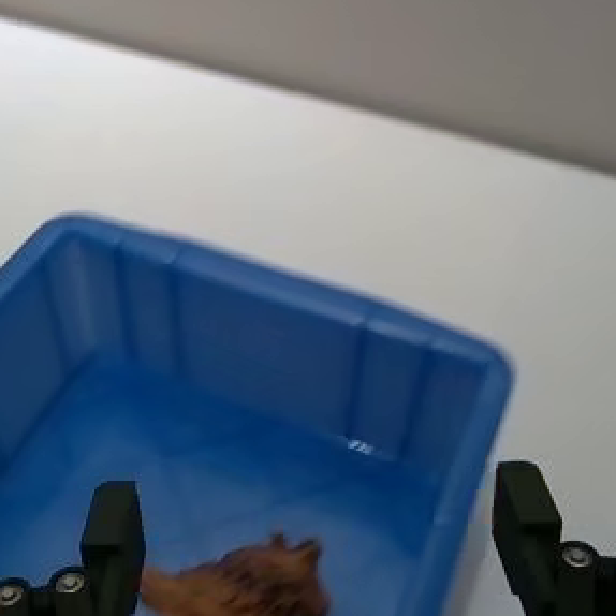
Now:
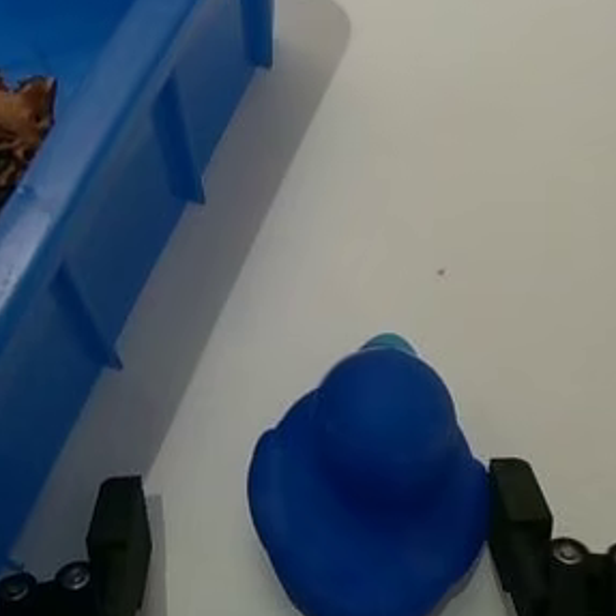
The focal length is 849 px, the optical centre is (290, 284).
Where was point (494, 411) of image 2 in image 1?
out of view
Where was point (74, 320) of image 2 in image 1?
out of view
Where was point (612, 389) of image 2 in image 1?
out of view
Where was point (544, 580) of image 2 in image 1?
on the gripper
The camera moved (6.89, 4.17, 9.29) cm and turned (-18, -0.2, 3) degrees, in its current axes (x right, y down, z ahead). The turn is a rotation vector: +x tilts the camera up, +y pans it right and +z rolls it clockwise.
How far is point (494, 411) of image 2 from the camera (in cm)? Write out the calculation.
In image 1: out of view, so can't triangulate
Depth by eye ≈ 19.4 cm
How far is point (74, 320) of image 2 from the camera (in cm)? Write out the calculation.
In image 1: out of view, so can't triangulate
Depth by eye ≈ 16.6 cm
